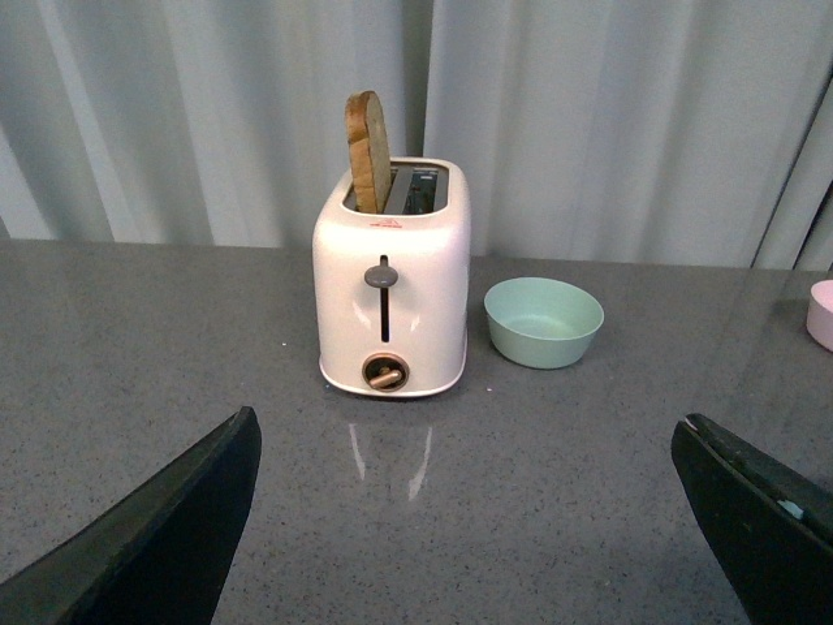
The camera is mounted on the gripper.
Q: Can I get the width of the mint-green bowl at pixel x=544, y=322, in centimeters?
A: About 11.3 cm across.
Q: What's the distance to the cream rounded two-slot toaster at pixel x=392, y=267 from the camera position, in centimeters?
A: About 37.9 cm from the camera.
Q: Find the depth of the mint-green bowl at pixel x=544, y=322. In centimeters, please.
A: I'd estimate 57.1 cm.
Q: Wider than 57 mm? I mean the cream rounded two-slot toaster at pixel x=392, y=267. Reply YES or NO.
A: YES
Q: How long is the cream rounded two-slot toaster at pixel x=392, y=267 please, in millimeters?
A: Around 189 mm long.
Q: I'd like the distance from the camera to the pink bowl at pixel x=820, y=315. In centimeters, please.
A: Estimated at 55.9 cm.
